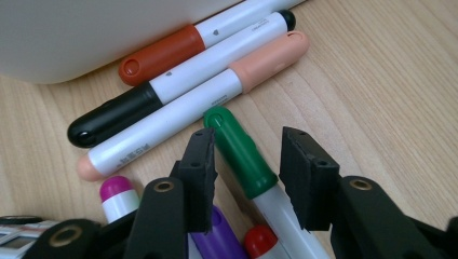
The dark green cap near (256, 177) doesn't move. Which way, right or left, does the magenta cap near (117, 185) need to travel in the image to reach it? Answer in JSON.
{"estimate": "right"}
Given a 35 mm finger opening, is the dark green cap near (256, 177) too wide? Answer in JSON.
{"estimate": false}
